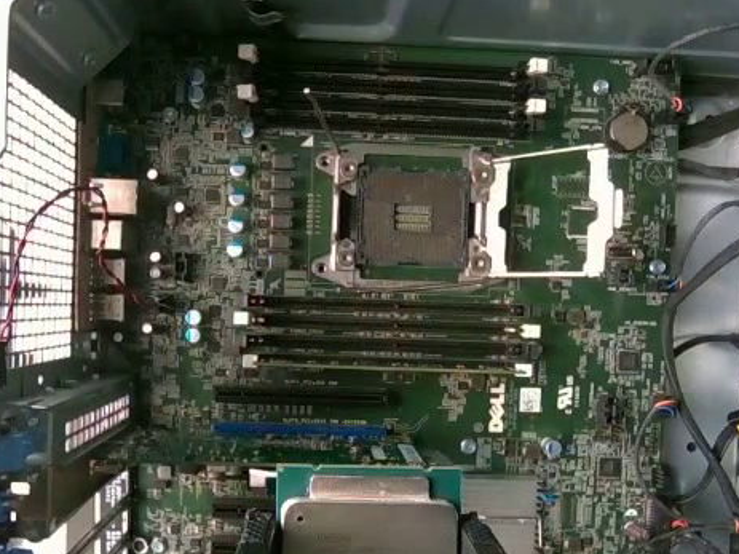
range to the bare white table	Not in the image
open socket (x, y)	[406, 217]
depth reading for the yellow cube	Not in view
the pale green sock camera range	Can't see any pale green sock
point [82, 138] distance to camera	299 millimetres
